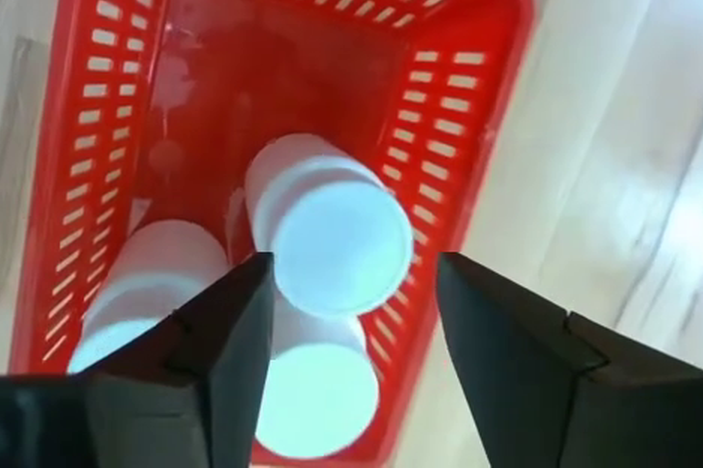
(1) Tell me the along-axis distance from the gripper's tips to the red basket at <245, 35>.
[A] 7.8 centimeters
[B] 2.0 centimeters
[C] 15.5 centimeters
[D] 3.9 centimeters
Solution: [A]
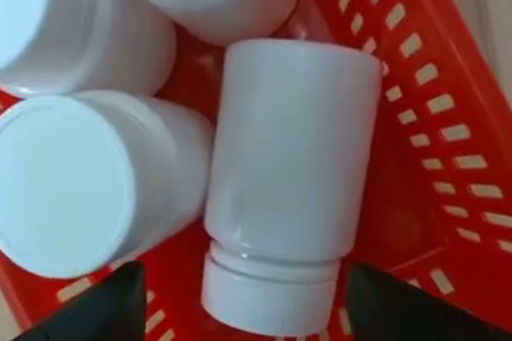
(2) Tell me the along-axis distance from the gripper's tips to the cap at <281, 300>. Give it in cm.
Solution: 0.9 centimeters
